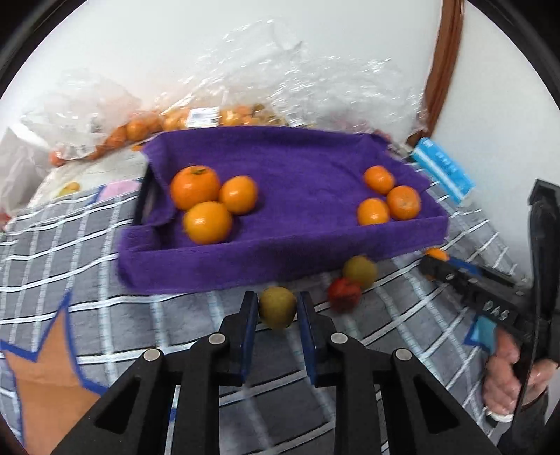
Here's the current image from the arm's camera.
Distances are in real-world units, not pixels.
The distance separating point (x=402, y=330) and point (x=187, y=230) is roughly eighteen centimetres.
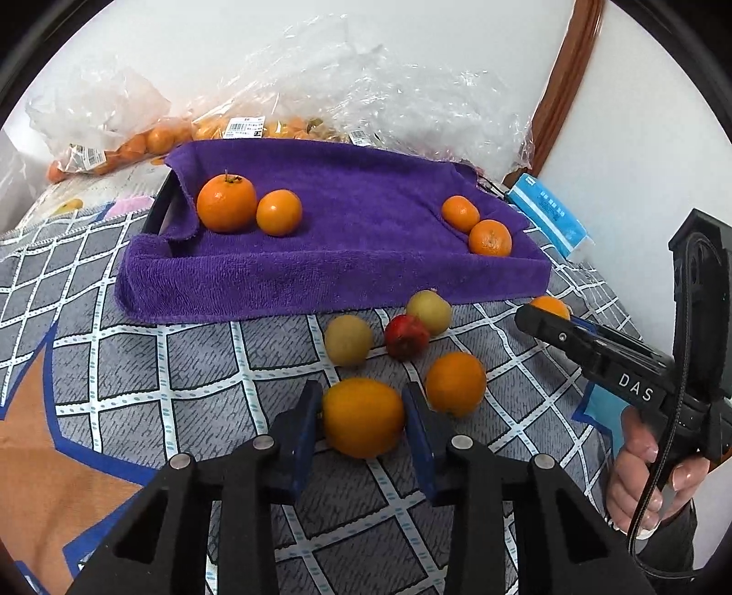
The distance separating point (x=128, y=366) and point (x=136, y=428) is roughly three centimetres.
